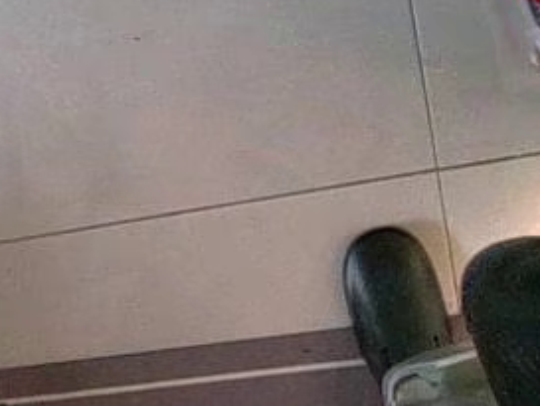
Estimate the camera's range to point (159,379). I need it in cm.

63.7 cm.

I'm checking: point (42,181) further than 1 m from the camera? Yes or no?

No

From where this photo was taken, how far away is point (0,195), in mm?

It's about 634 mm away.

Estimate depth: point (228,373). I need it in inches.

25.0 in, roughly.

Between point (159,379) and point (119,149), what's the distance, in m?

I'd say 0.186 m.

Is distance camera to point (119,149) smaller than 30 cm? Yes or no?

No

